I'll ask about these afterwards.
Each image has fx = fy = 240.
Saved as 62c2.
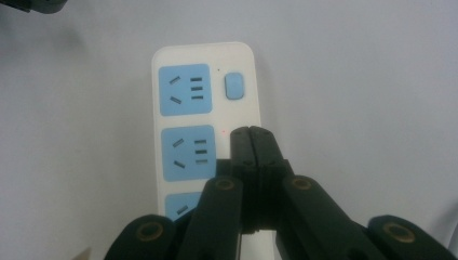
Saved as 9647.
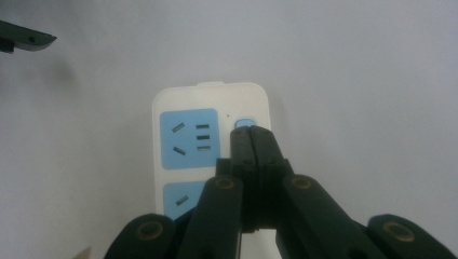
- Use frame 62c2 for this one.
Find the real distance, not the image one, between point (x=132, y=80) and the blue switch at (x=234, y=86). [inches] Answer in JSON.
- {"answer_in": 3.4}
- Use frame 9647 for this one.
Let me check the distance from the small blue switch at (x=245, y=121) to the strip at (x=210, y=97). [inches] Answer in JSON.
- {"answer_in": 1.0}
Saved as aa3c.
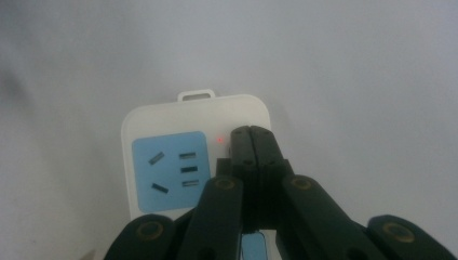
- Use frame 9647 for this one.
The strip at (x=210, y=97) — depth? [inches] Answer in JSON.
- {"answer_in": 5.6}
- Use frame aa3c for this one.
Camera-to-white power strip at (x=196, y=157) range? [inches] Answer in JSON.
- {"answer_in": 4.3}
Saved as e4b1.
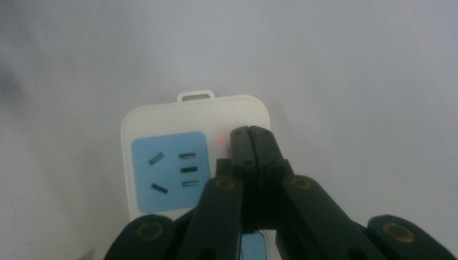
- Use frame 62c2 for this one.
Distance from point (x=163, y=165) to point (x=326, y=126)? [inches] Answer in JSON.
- {"answer_in": 5.1}
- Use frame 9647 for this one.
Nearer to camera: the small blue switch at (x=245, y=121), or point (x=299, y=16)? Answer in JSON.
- {"answer": "small blue switch at (x=245, y=121)"}
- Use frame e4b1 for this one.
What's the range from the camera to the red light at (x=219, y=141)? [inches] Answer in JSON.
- {"answer_in": 4.4}
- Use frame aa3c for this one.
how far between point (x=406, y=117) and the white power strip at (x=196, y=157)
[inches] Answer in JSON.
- {"answer_in": 5.2}
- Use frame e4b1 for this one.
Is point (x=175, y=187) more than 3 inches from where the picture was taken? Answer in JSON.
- {"answer": true}
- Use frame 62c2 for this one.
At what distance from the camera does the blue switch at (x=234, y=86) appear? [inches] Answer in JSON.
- {"answer_in": 6.2}
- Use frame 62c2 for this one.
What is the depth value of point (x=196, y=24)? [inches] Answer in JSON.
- {"answer_in": 7.6}
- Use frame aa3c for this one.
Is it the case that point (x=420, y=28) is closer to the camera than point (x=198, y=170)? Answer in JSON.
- {"answer": false}
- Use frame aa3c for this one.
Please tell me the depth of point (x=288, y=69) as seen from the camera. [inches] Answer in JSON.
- {"answer_in": 5.6}
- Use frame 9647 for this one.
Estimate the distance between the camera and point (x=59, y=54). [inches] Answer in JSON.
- {"answer_in": 6.8}
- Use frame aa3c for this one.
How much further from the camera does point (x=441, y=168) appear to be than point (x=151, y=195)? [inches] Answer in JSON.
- {"answer_in": 1.5}
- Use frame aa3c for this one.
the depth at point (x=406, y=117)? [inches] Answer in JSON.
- {"answer_in": 5.7}
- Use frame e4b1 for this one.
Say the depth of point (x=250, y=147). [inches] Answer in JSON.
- {"answer_in": 3.3}
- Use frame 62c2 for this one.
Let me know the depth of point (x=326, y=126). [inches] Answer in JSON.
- {"answer_in": 7.4}
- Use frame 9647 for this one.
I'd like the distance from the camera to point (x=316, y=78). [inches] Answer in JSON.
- {"answer_in": 6.9}
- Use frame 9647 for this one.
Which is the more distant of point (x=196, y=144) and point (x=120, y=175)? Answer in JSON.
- {"answer": "point (x=120, y=175)"}
